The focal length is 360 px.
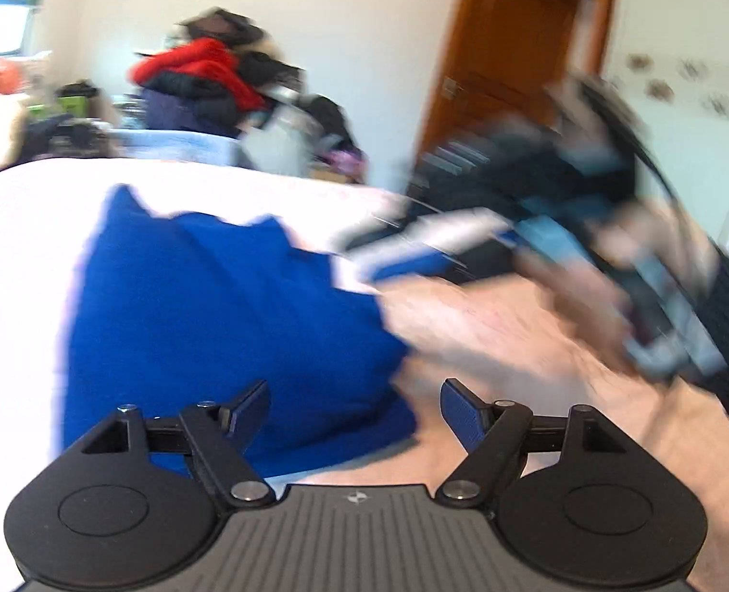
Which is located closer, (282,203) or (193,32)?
(282,203)

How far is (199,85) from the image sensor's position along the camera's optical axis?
1.22 m

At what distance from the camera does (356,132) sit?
82.05 inches

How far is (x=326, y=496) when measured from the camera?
0.06 m

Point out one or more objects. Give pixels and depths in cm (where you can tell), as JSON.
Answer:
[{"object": "brown door", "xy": [515, 61], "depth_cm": 183.2}, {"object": "bare forearm", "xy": [686, 247]}]

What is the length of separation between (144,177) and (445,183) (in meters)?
0.47

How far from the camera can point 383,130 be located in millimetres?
2092

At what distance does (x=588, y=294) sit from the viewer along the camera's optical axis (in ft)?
0.49

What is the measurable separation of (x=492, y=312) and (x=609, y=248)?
208 millimetres

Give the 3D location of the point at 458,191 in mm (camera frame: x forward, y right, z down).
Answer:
(169, 47, -52)

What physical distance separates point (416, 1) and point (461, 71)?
541mm

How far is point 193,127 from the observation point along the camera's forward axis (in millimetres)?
1290

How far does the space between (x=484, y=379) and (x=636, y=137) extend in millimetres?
198

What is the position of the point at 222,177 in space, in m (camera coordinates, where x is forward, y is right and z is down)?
(0.503, -0.217, -0.184)

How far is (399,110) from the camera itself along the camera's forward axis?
2032mm

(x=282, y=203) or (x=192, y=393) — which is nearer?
(x=192, y=393)

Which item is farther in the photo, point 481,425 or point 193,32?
point 193,32

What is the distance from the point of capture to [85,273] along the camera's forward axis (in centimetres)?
19.4
